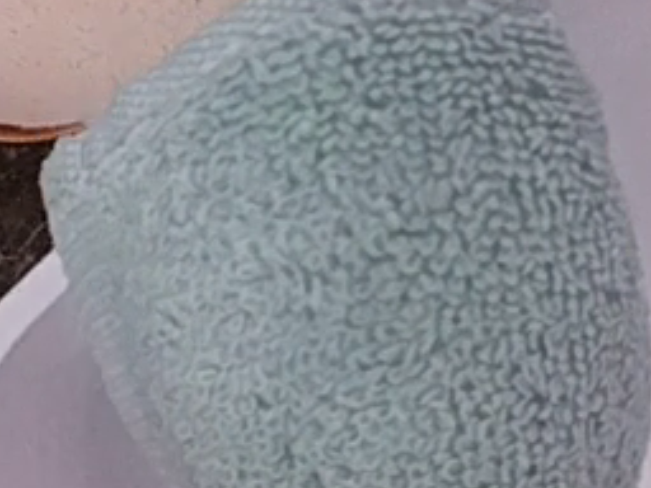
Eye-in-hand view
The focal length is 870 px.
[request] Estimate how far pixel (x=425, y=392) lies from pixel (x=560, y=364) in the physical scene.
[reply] 0.5 in
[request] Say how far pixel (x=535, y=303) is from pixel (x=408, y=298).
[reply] 0.4 in
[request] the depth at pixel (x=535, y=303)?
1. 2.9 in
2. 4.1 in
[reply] 1
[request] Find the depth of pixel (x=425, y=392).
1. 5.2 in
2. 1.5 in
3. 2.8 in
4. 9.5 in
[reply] 3
